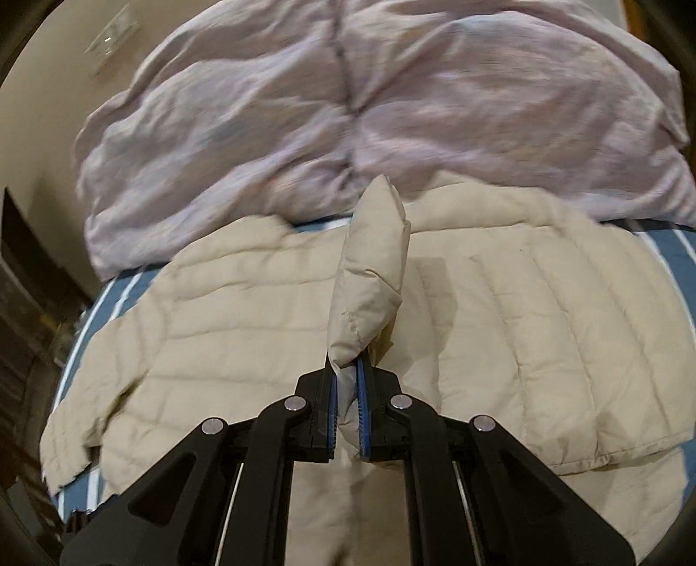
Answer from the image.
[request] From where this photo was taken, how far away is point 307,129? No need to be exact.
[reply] I'd say 26 centimetres.
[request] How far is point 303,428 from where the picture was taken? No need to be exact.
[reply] The depth is 7 centimetres.
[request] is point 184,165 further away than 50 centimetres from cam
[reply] No.
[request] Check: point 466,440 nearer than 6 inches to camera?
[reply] Yes.
